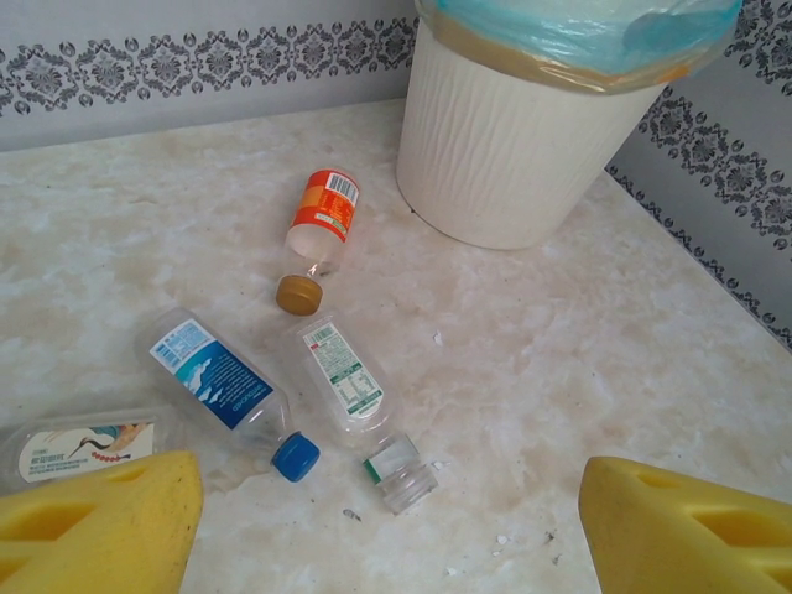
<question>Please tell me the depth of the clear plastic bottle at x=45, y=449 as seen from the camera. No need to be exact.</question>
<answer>Roughly 30 cm</answer>
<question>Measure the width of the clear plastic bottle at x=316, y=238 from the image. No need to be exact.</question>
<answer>Roughly 5 cm</answer>
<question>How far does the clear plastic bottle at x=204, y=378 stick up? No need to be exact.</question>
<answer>Roughly 6 cm</answer>
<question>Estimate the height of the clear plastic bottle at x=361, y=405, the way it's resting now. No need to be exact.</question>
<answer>Roughly 7 cm</answer>
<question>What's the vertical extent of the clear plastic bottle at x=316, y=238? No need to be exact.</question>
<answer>Roughly 6 cm</answer>
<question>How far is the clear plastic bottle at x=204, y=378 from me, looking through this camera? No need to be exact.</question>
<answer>Roughly 35 cm</answer>
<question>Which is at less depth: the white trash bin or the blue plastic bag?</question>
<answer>The blue plastic bag</answer>
